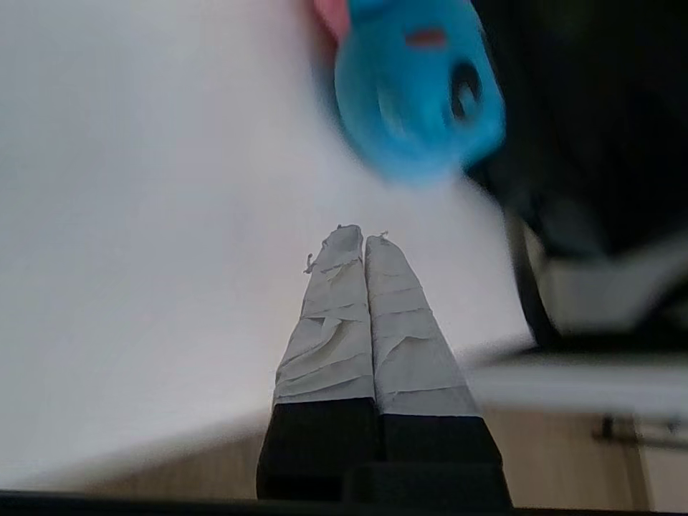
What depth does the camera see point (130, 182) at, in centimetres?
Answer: 19.3 cm.
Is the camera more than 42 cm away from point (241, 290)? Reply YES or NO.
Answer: NO
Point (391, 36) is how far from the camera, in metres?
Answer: That's 0.265 m.
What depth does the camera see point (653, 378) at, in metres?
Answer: Around 0.414 m.
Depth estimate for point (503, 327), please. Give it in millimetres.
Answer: Roughly 416 mm from the viewpoint.
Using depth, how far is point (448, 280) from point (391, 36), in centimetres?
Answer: Roughly 18.4 cm in a straight line.
